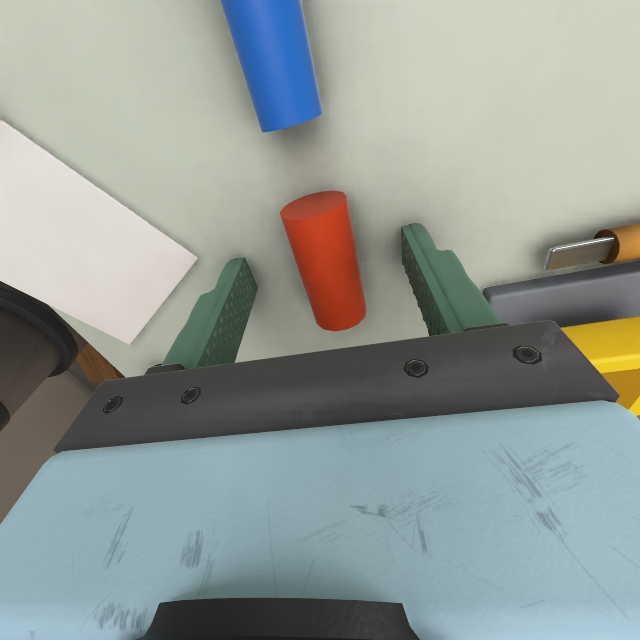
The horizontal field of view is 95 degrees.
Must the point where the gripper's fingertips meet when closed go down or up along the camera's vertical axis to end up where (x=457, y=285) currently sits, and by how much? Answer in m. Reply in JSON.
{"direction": "down", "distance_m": 0.020}

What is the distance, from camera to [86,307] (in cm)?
17.1

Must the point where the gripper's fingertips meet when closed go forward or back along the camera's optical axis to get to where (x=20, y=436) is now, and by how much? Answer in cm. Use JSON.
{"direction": "forward", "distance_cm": 105.0}

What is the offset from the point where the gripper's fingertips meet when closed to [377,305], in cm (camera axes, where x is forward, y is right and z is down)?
(1.9, 3.1, 2.3)

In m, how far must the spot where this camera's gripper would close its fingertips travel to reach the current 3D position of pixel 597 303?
0.145

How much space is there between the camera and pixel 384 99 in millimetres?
107

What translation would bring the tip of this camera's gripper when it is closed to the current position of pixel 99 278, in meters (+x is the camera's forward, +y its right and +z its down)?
(0.008, -0.121, 0.009)

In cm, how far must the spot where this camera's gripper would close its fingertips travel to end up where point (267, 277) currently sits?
3.2

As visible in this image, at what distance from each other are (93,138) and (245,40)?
0.258 feet

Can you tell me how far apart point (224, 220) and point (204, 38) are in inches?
2.44

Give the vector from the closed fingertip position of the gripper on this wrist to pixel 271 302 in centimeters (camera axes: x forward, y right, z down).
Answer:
(1.9, -3.0, 2.1)

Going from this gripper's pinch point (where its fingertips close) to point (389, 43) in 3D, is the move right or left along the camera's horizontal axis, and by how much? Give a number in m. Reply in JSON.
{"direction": "right", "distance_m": 0.021}

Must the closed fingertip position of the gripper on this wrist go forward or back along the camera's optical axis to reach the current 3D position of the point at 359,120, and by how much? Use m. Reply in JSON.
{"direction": "back", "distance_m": 0.039}

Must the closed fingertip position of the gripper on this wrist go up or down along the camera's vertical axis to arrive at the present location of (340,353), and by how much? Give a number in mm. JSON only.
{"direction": "down", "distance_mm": 39}

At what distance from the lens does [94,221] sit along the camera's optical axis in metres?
0.137

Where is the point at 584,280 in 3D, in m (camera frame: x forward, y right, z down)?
(0.145, 0.131, -0.020)

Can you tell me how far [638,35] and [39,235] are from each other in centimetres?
24.9

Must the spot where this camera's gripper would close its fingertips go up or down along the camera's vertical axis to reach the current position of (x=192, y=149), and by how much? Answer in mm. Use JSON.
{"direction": "up", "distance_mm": 38}

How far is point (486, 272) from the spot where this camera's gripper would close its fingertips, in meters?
0.086

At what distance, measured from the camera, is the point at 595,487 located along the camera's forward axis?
38 millimetres
